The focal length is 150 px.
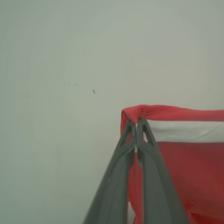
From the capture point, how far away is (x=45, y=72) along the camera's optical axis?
0.885ft

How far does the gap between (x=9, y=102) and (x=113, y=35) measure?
20.7 cm

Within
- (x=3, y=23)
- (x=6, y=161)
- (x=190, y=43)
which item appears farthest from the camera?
(x=190, y=43)

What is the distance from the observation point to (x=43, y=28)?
255 millimetres

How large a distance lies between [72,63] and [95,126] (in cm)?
12.2

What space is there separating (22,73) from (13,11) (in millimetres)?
88

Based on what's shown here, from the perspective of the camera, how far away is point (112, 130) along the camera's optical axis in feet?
1.051

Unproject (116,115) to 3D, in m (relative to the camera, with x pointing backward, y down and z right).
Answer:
(-0.314, 0.007, 0.009)

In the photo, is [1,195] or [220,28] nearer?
[1,195]

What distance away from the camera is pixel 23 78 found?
26.5 centimetres

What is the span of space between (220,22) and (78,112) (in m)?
0.481

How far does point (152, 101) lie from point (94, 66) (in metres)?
0.138

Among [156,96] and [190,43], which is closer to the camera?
[156,96]

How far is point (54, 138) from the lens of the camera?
299 mm

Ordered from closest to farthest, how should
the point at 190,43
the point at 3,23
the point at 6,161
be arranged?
the point at 3,23 → the point at 6,161 → the point at 190,43

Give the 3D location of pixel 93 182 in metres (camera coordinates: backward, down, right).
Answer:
(-0.340, 0.158, -0.040)

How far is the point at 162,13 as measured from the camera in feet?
0.941

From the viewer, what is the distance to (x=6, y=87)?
0.865ft

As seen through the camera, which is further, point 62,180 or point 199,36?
point 199,36

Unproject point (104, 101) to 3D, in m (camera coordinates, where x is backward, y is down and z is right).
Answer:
(-0.302, -0.021, -0.013)

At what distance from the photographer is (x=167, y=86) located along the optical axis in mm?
331

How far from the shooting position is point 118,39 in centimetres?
28.1

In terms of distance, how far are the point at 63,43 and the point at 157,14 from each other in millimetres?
182
